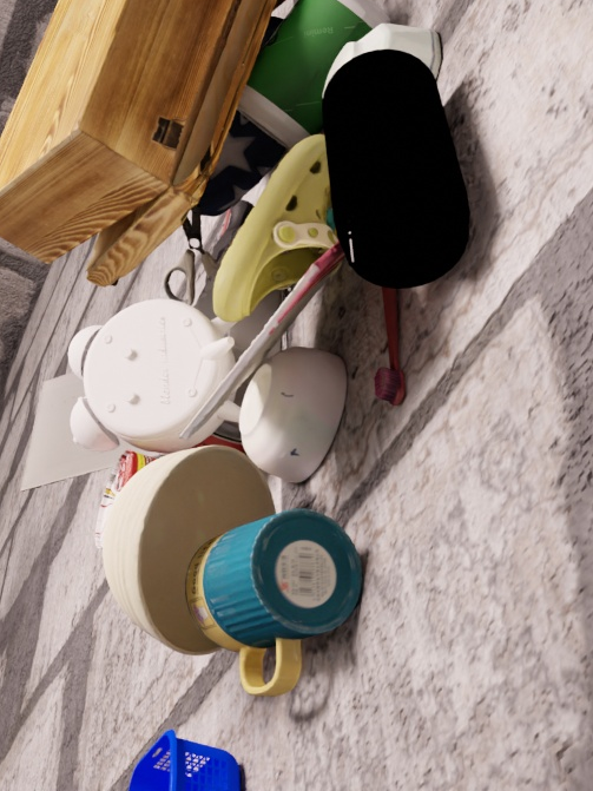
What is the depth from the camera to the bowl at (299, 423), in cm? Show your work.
Edge pixels: (292, 346), (292, 483)
Actual span parallel to the image plane ≈ 10.6 cm
Span in the image = 483 − 346 = 137 px
Focal length ≈ 1080 px
Distance = focal length × actual span ÷ span in the image = 1080 × 10.6 ÷ 137 = 83.6 cm
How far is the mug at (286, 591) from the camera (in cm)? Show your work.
Edge pixels: (208, 638), (349, 537)
Actual span parallel to the image plane ≈ 11.4 cm
Span in the image = √((349 − 208)² + (638 − 537)²) = 173 px
Distance = focal length × actual span ÷ span in the image = 1080 × 11.4 ÷ 173 = 71.2 cm
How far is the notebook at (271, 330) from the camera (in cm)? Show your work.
Edge pixels: (340, 245), (190, 438)
Actual span parallel to the image plane ≈ 17.7 cm
Span in the image = √((340 − 190)² + (438 − 245)²) = 244 px
Distance = focal length × actual span ÷ span in the image = 1080 × 17.7 ÷ 244 = 78.3 cm
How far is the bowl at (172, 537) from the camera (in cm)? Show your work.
Edge pixels: (228, 448), (151, 636)
Actual span parallel to the image plane ≈ 15.0 cm
Span in the image = √((228 − 151)² + (636 − 448)²) = 203 px
Distance = focal length × actual span ÷ span in the image = 1080 × 15.0 ÷ 203 = 79.8 cm
